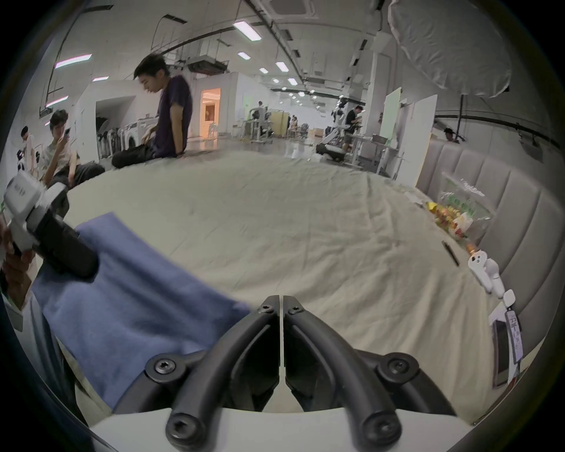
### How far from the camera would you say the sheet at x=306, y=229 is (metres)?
Approx. 0.323 m

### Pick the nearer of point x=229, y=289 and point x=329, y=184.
Point x=229, y=289

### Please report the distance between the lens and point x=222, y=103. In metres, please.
Approx. 5.289 m

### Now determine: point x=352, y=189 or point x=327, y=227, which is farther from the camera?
Point x=352, y=189

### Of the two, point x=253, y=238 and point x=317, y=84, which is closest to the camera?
Point x=253, y=238

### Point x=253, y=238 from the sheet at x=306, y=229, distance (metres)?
Approx. 0.106 m

